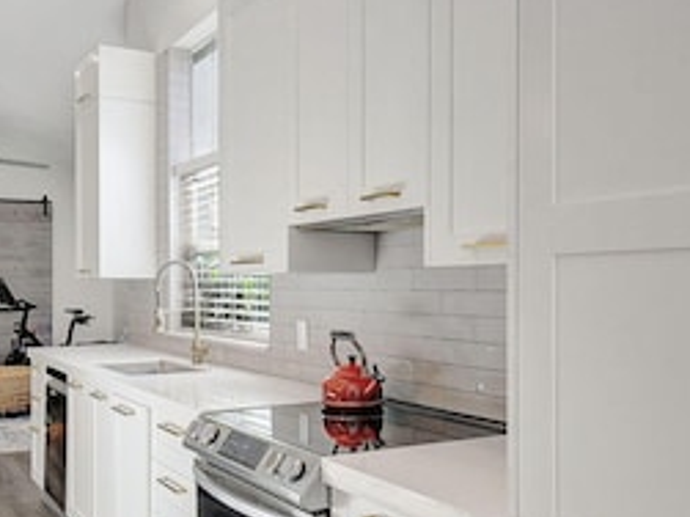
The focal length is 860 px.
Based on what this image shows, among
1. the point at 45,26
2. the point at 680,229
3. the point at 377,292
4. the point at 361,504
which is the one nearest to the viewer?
the point at 680,229

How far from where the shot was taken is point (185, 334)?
187 inches

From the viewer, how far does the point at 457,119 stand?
194 centimetres

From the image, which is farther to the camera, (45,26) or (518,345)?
(45,26)

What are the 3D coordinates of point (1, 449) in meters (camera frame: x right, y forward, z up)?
(-2.65, 6.35, -1.48)

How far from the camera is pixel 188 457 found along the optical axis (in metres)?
2.58

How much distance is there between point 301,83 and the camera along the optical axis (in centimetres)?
255

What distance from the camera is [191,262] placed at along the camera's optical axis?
14.3 ft

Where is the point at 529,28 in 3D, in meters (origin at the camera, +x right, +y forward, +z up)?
(0.27, 1.36, 0.34)

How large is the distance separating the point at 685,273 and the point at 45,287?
999cm

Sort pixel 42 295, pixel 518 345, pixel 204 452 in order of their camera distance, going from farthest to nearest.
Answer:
pixel 42 295 → pixel 204 452 → pixel 518 345

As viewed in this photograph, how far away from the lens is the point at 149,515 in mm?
2949

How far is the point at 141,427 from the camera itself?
9.92ft

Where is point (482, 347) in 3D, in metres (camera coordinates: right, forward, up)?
(0.37, 2.34, -0.25)

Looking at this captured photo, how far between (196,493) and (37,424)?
2968 millimetres

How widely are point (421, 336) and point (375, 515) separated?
1.01m

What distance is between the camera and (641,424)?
3.70ft

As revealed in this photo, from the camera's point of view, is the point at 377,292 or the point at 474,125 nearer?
the point at 474,125

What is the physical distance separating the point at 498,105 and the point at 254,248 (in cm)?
115

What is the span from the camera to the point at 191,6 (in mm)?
4490

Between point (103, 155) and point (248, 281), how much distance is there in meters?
1.22

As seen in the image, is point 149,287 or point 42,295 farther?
point 42,295

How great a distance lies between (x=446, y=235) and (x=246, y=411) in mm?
894
